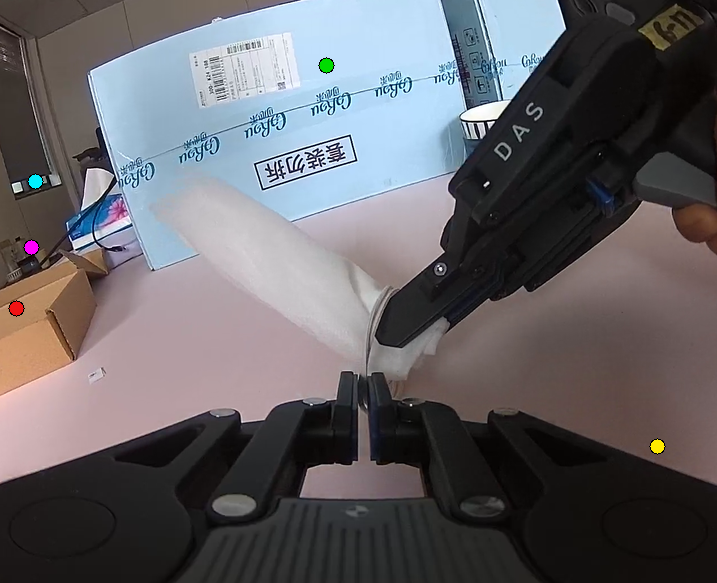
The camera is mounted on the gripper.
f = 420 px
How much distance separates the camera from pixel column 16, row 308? Around 0.396 m
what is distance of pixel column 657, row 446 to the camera Around 0.120 m
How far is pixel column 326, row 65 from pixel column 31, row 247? Around 2.947 m
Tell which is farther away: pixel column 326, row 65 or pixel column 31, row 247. Pixel column 31, row 247
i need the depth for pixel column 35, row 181 Around 2.681 m
